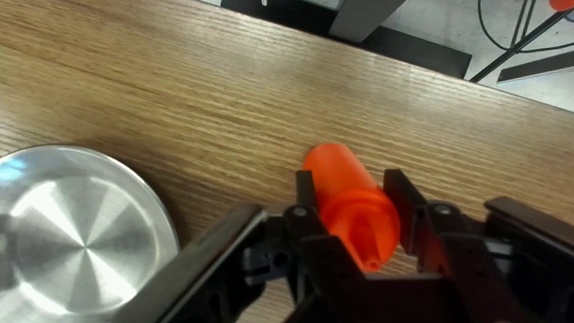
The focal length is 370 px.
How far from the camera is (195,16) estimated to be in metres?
0.236

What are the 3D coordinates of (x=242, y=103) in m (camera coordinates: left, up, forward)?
(0.029, 0.038, 0.239)

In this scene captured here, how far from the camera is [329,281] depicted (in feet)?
0.290

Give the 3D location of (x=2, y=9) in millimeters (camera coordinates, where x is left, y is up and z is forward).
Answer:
(179, 96, 231)

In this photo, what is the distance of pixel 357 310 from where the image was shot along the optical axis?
76 millimetres

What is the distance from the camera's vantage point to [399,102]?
240 millimetres

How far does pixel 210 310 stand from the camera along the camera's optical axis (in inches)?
4.08

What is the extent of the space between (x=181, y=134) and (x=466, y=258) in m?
0.191

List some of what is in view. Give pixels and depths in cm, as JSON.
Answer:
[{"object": "table", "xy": [193, 104], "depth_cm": 23.9}]

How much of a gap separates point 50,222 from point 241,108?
145 millimetres

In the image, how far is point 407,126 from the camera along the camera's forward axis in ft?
0.793

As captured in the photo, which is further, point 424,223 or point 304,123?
point 304,123

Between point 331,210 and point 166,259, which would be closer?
point 331,210

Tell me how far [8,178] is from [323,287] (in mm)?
233

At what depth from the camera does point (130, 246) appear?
0.241 meters

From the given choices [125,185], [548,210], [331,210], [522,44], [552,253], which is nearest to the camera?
[552,253]

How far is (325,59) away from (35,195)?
20.6 centimetres

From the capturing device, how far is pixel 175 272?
9.8 centimetres
